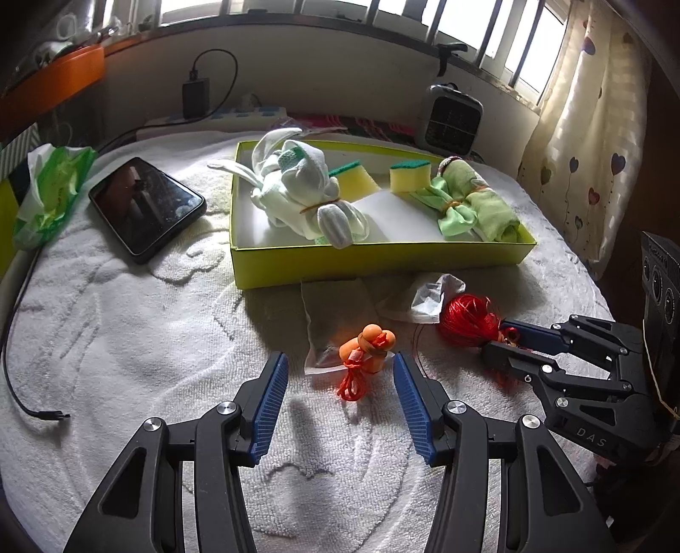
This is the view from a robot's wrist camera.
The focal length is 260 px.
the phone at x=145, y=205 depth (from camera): 169 millimetres
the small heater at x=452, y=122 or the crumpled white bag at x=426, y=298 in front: the crumpled white bag
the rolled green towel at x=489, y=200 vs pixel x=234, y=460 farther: the rolled green towel at x=489, y=200
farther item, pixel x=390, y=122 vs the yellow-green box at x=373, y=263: pixel x=390, y=122
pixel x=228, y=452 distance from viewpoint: 62 millimetres
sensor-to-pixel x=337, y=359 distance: 138 millimetres
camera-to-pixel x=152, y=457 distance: 49 millimetres
